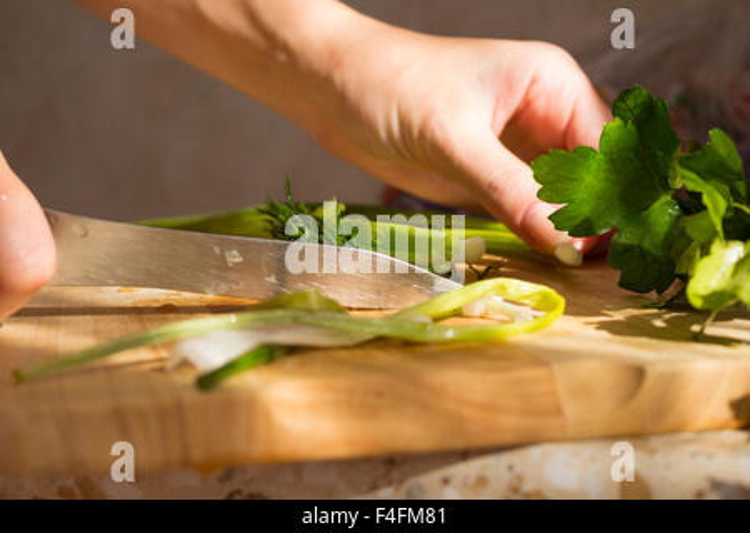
Judging from the image, the chopped vegetable at pixel (319, 328) is about 16.3cm long.
Along the camera's viewing axis, the knife is 40.8cm out.
Measured from the camera, the chopped vegetable at pixel (319, 328) is 35.4cm away.
